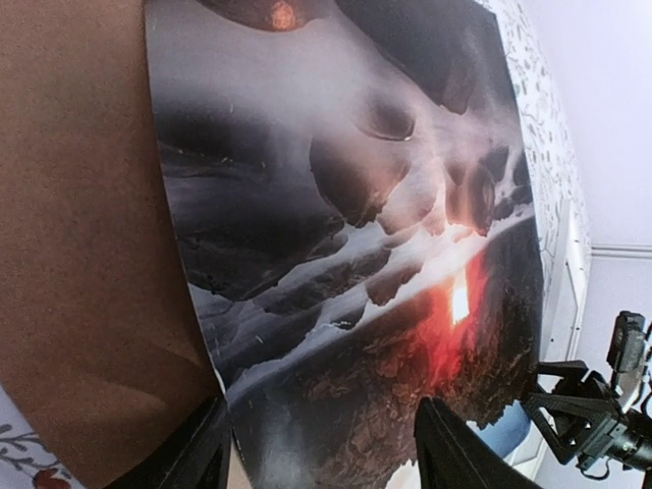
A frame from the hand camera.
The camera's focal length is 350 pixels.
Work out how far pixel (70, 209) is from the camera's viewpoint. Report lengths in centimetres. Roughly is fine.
7 cm or so.
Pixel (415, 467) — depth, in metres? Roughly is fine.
About 0.18 m from the camera.
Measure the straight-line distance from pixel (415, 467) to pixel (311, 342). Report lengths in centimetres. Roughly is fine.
Roughly 13 cm in a straight line.
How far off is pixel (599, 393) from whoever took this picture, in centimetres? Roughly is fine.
That's 23 cm.
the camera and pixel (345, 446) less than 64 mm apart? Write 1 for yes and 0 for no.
0
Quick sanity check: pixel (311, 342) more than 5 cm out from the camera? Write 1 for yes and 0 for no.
1
